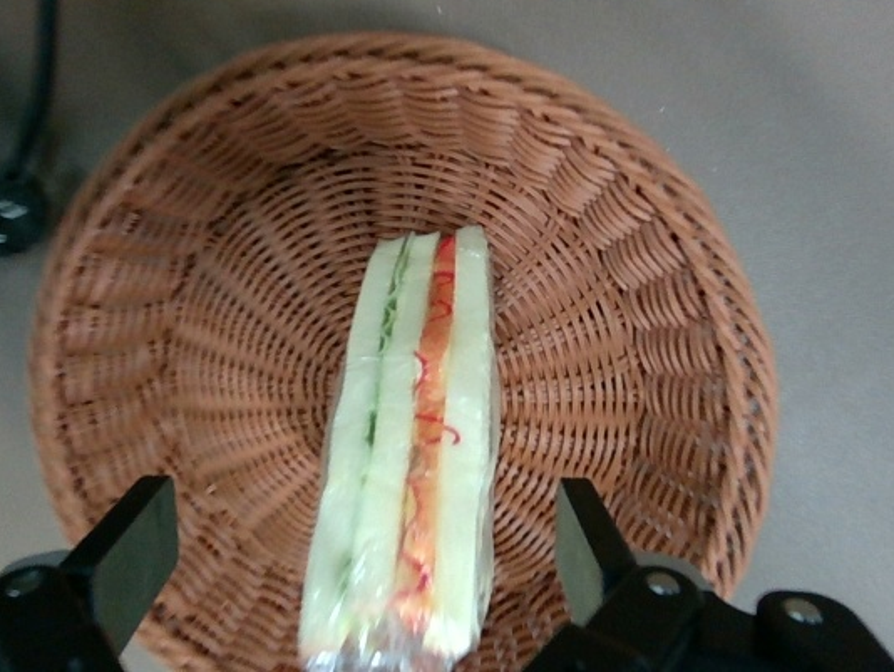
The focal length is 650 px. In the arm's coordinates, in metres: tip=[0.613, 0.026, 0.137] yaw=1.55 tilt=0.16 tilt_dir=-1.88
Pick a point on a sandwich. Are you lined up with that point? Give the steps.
Sandwich: pixel (411, 446)
Going straight down, the gripper lands at: (401, 428)
Offset right in the picture ≈ 0.003 m
Offset up in the picture ≈ -0.005 m
Picture right, in the arm's axes = (cos(yaw), sin(yaw)) = (cos(1.55), sin(1.55)) = (0.021, 1.000)
Picture up, in the arm's axes = (-sin(yaw), cos(yaw)) = (-1.000, 0.021)
Move = offset right × picture right + offset up × picture up = 0.003 × (0.021, 1.000) + (-0.005) × (-1.000, 0.021) = (0.005, 0.003) m
Goal = tip + move = (0.613, 0.026) + (0.005, 0.003) = (0.618, 0.029) m
Length of the move = √(0.005² + 0.003²) = 0.006 m
Lined up (within 0.02 m)? 0.006 < 0.02, so yes
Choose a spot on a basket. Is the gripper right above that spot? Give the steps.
Basket: pixel (215, 304)
Going straight down, the gripper lands at: (401, 428)
Offset right in the picture ≈ -0.101 m
Offset up in the picture ≈ 0.026 m
Picture right, in the arm's axes = (cos(yaw), sin(yaw)) = (cos(1.55), sin(1.55)) = (0.021, 1.000)
Picture up, in the arm's axes = (-sin(yaw), cos(yaw)) = (-1.000, 0.021)
Move = offset right × picture right + offset up × picture up = -0.101 × (0.021, 1.000) + 0.026 × (-1.000, 0.021) = (-0.028, -0.100) m
Goal = tip + move = (0.613, 0.026) + (-0.028, -0.100) = (0.585, -0.074) m
Length of the move = √((-0.028)² + (-0.100)²) = 0.104 m
Lined up (within 0.02 m)? 0.104 ≥ 0.02, so no
